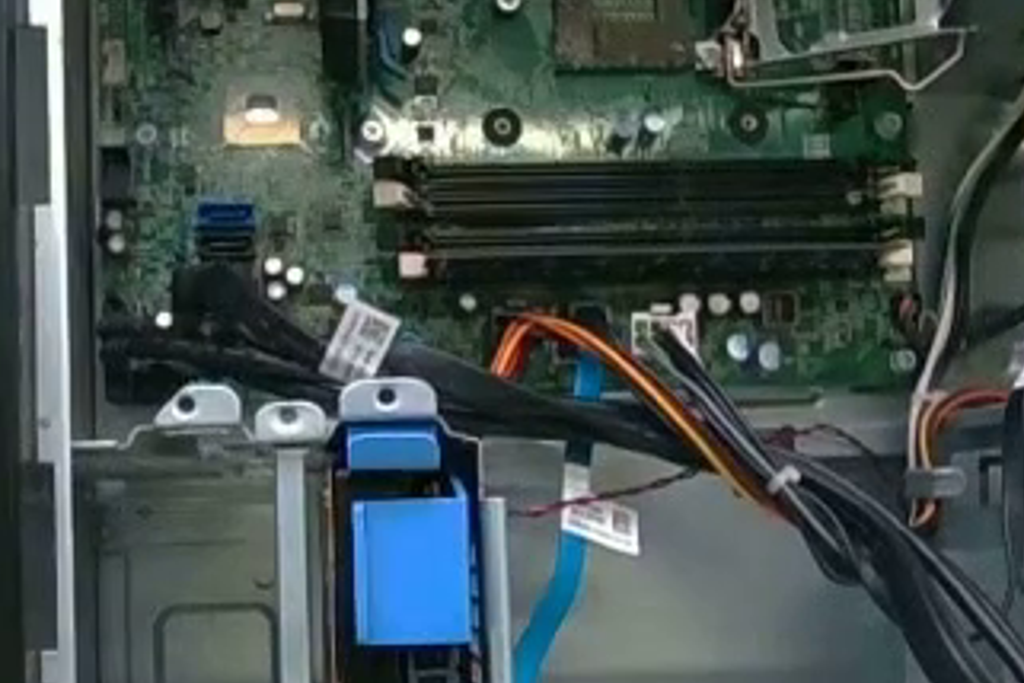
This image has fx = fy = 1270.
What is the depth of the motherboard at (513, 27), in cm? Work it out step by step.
Real span ≈ 23.7 cm
Edges: (100, 27), (894, 27)
Apparent span = 894 - 100 = 794 px
Depth = focal length * real span / apparent span = 1270 * 23.7 / 794 = 37.9 cm
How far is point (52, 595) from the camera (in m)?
0.214
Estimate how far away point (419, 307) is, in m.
0.372
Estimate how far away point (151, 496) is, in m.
0.381
